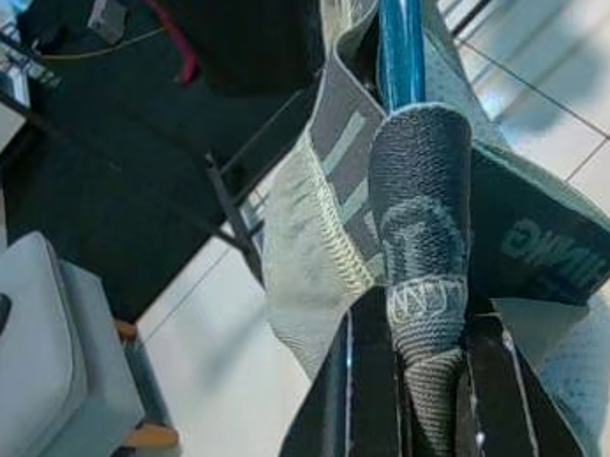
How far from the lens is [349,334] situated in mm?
85

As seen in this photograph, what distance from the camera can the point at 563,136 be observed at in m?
1.126

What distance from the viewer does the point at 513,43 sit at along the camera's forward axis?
1278 millimetres

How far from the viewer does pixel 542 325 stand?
5.12 inches

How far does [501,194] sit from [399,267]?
3.9 centimetres

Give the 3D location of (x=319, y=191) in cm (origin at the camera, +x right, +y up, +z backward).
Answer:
(0.3, 0.7, -14.2)

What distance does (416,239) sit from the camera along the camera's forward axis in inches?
3.41

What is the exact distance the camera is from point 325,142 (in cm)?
14.1

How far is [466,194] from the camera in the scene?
92 mm

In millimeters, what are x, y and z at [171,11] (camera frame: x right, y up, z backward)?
(-199, 327, -1089)

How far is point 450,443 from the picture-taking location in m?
0.078

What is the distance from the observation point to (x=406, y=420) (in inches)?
3.06

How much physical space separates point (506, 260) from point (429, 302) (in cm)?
4.7

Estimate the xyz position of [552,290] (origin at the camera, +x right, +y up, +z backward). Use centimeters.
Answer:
(4.6, -1.2, -13.1)

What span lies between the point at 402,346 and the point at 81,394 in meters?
1.184
